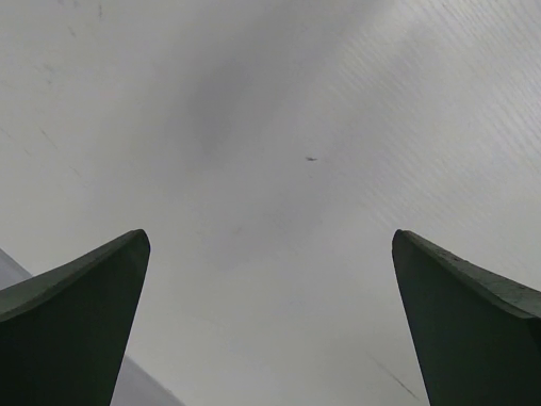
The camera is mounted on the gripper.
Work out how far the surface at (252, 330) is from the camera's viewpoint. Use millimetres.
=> 375mm
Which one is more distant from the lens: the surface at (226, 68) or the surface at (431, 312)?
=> The surface at (226, 68)
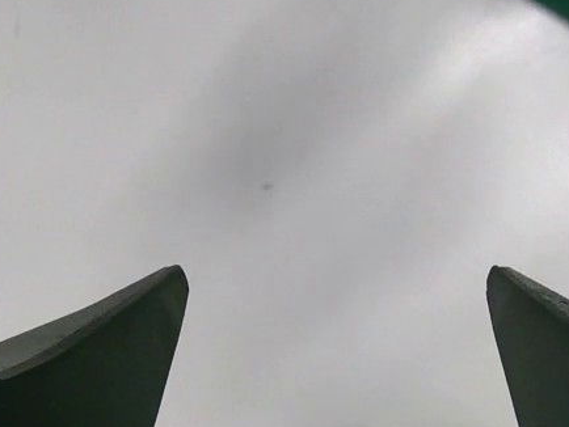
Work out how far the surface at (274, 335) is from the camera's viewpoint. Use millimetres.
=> 347mm
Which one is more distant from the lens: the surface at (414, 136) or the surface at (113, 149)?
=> The surface at (113, 149)
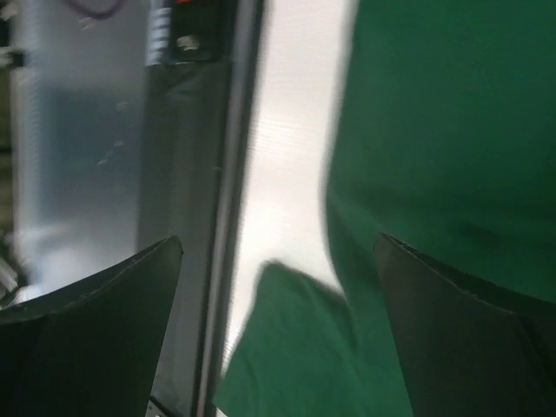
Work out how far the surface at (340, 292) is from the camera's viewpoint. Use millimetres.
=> 265mm
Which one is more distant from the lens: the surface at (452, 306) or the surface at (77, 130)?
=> The surface at (77, 130)
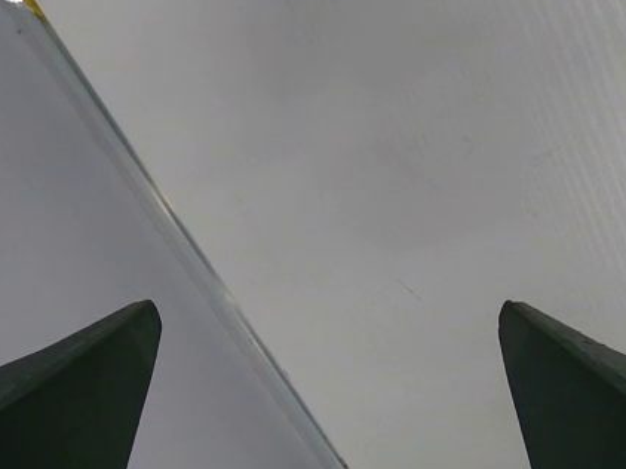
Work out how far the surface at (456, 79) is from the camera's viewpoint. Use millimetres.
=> 247mm
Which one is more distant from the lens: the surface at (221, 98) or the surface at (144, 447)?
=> The surface at (144, 447)
